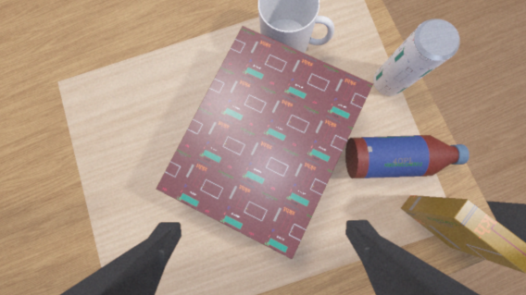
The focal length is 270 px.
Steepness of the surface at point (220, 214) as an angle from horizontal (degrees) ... 0
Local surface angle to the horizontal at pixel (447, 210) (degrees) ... 90
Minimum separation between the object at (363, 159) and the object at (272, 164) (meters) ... 0.013
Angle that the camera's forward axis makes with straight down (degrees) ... 8
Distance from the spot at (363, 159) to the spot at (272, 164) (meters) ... 0.130
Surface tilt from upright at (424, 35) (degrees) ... 88
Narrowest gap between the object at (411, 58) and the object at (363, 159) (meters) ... 0.071
